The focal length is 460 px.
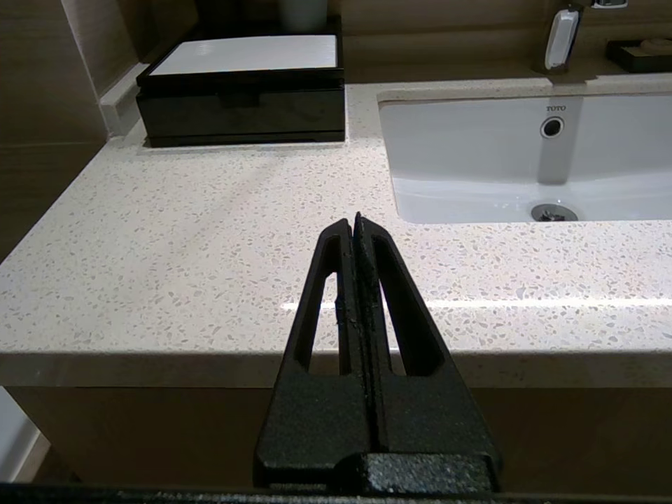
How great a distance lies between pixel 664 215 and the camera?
605 mm

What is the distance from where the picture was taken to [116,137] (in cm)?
51.2

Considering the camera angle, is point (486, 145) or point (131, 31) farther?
point (486, 145)

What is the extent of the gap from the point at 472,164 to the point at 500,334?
0.427 metres

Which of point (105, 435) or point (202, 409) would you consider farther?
point (105, 435)

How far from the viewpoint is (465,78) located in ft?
2.051

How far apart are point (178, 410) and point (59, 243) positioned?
172 mm

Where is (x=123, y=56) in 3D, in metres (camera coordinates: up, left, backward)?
(0.242, 0.264, -0.547)

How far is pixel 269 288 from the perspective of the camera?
316 millimetres

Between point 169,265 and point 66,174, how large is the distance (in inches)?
12.15

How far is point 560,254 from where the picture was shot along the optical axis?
337 mm

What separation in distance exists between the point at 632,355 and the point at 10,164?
0.653 metres

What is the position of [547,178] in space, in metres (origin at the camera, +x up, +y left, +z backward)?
(0.106, -0.304, -0.673)

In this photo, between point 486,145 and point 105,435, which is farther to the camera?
point 486,145

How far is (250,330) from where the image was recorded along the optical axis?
28.7 cm

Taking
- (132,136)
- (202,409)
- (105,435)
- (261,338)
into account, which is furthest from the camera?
(132,136)

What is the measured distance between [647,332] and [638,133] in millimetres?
463

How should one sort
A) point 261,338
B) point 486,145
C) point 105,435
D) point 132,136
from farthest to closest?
1. point 486,145
2. point 132,136
3. point 105,435
4. point 261,338

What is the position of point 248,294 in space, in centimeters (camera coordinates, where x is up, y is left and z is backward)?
(-2.9, 6.2, -31.2)

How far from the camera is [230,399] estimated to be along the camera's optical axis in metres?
0.307

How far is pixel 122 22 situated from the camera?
1.787ft

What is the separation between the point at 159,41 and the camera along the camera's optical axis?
26.20 inches

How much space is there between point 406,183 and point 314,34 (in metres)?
0.233
